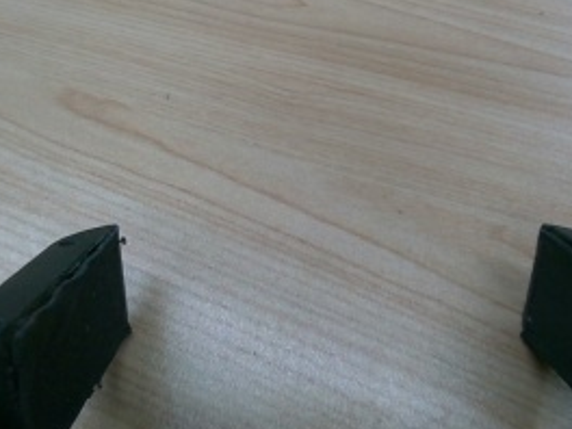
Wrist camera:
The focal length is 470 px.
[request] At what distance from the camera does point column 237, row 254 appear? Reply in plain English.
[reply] About 10.7 cm from the camera.
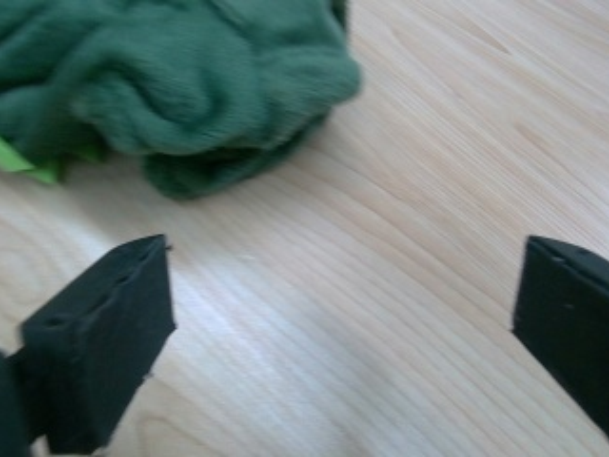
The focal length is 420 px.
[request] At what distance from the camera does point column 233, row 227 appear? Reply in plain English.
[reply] About 16.3 cm from the camera.
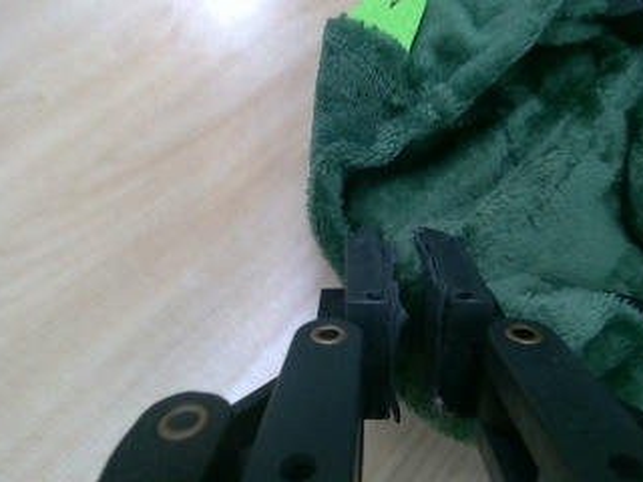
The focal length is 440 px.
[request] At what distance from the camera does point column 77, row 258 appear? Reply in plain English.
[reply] About 17.3 cm from the camera.
